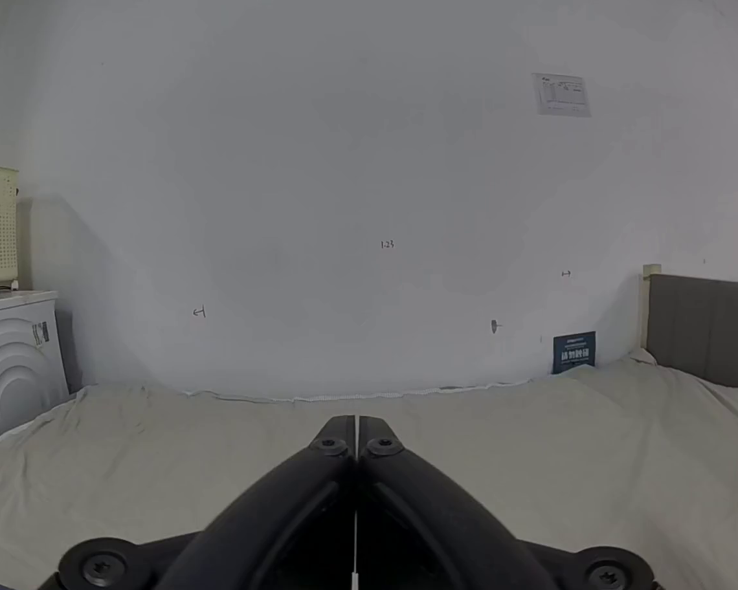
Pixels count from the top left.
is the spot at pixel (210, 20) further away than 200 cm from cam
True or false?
False.
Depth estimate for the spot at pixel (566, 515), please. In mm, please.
482 mm.
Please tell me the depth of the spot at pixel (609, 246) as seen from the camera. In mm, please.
1136 mm.
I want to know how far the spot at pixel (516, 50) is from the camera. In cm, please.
104.6 cm.
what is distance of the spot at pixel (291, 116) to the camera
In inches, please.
42.9 in.
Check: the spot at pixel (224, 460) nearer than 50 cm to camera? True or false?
False.
